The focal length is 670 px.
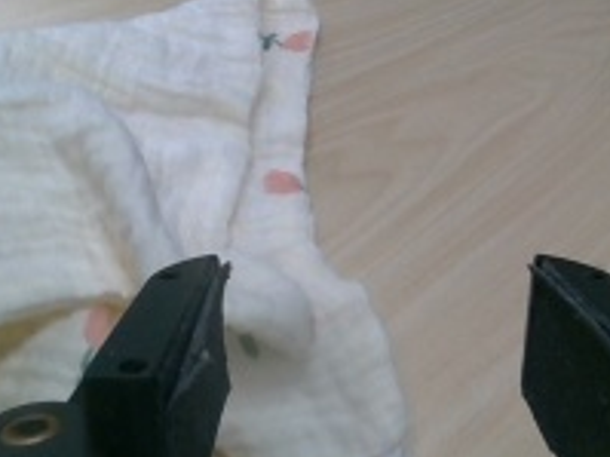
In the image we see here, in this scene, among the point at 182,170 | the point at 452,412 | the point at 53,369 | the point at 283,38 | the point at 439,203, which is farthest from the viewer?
the point at 283,38

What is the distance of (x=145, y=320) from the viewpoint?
8.5cm

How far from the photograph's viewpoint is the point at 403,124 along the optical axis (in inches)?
12.01

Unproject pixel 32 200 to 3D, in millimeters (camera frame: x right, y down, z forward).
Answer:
(-73, -7, 180)

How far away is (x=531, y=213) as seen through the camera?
282 mm

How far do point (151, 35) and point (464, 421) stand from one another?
0.646 feet

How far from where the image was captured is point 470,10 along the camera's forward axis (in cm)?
38.8

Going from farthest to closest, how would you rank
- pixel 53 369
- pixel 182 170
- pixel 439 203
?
1. pixel 439 203
2. pixel 182 170
3. pixel 53 369

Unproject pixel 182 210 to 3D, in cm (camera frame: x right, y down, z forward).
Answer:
(-4.4, -0.6, 24.1)

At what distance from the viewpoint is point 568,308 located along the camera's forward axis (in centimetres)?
8.9

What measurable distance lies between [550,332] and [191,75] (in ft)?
0.690

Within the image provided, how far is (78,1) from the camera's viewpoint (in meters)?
0.316

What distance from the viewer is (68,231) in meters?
0.178

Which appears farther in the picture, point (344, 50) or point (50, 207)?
point (344, 50)

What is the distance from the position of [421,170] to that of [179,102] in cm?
10.4

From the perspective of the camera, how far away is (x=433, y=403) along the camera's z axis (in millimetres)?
212

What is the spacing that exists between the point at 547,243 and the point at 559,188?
0.124ft

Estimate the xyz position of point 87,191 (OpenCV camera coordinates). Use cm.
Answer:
(-6.1, -1.0, 18.8)

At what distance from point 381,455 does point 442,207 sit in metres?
0.114

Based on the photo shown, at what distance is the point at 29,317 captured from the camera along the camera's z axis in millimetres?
161

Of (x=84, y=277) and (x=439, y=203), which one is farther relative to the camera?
(x=439, y=203)

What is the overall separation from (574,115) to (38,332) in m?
0.281

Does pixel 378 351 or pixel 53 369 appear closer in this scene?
pixel 53 369
